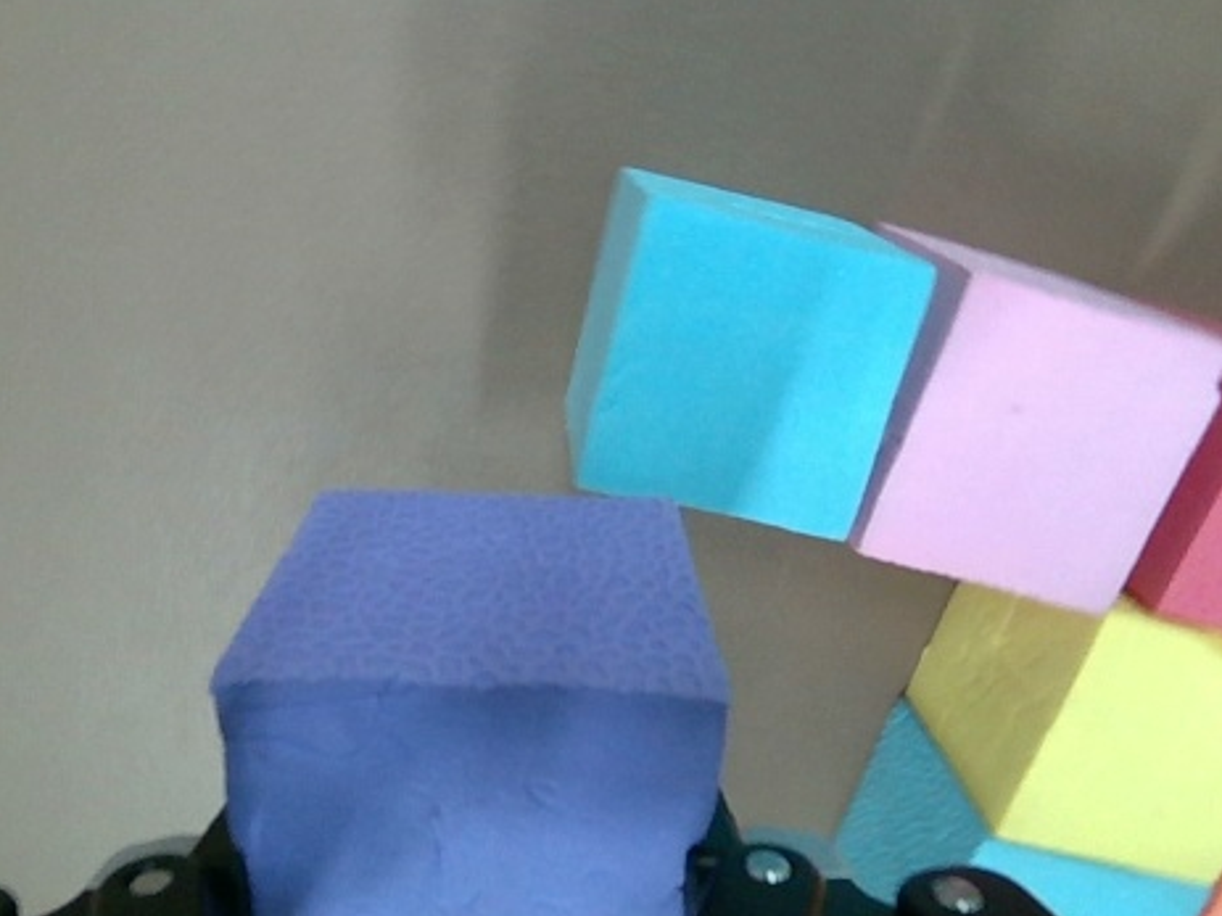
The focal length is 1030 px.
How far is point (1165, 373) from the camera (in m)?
0.20
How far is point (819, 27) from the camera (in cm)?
23.6
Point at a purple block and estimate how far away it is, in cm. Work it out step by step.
Pixel: (473, 687)
Endpoints: (228, 757), (719, 757)
Span in the image = 719 - 228 = 491 px
True span ≈ 5.4 cm
Distance = focal length × true span / span in the image = 1030 × 5.4 / 491 = 11.3 cm
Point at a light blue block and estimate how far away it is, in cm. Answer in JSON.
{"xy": [911, 819], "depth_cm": 26.8}
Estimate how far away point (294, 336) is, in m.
0.26
